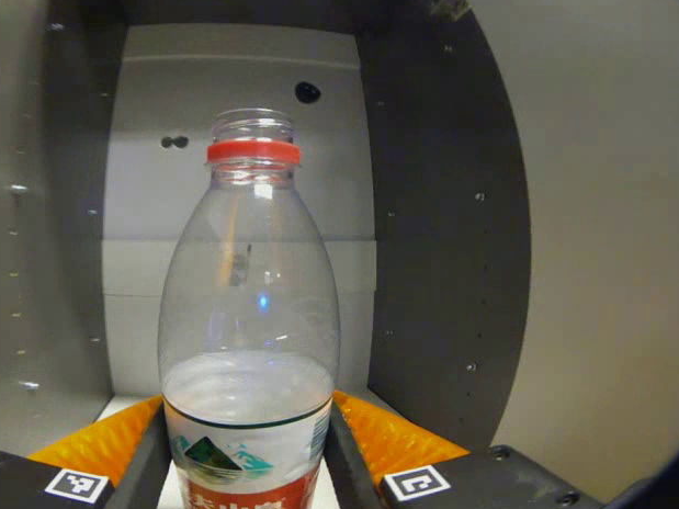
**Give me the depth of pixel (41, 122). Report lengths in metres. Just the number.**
0.178

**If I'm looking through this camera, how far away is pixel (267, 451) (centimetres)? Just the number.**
9.4

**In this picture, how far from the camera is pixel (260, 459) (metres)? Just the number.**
0.094

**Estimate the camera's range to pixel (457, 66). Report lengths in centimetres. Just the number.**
27.2

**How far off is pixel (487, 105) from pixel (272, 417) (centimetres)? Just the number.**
28.5

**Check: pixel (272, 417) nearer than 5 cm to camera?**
nope

